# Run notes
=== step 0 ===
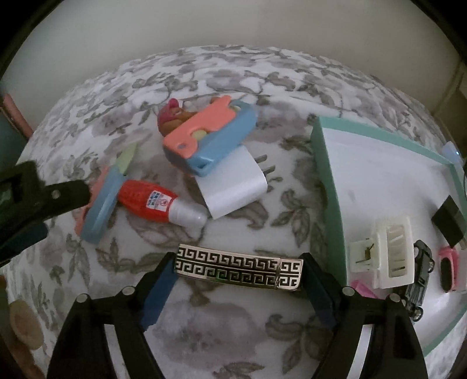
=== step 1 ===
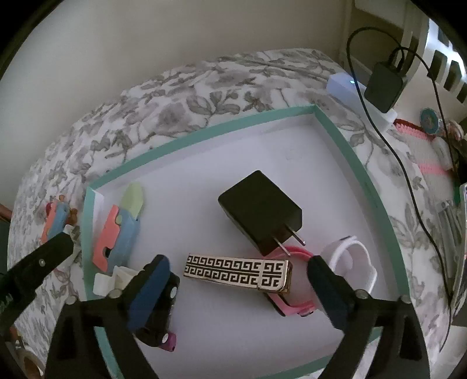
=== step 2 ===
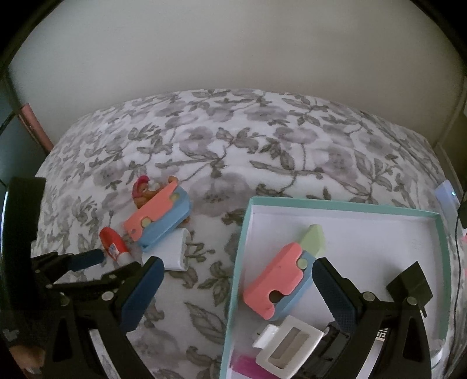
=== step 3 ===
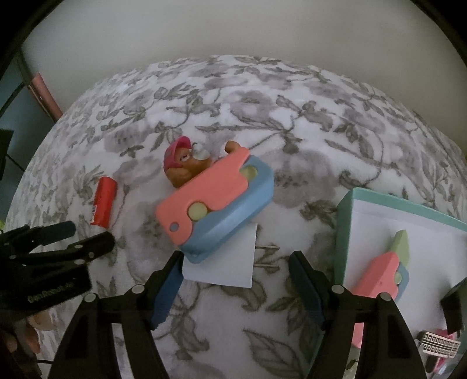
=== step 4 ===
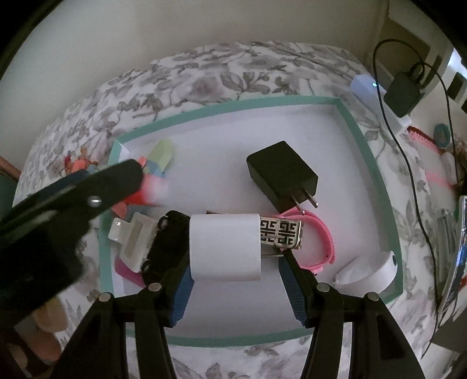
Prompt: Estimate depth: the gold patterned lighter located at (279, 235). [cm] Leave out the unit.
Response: 12

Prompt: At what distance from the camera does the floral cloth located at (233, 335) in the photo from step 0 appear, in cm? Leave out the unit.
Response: 10

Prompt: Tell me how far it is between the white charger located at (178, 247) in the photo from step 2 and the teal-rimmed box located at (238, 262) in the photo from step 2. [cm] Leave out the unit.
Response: 6

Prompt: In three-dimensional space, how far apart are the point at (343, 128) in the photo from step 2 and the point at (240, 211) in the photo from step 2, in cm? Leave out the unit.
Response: 24

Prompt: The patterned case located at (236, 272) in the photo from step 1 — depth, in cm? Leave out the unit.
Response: 11

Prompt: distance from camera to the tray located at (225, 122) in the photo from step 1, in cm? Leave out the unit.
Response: 17

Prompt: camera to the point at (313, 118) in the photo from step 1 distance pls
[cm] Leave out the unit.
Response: 18

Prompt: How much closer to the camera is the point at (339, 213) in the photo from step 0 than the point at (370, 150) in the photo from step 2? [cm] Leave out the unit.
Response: 13

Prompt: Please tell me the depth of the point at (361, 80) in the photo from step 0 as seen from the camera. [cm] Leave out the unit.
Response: 23

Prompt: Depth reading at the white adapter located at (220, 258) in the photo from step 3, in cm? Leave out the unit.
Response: 10

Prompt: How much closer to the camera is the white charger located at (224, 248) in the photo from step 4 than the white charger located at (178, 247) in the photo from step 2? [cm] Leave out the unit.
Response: 6

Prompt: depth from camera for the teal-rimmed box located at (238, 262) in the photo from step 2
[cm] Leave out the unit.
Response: 14

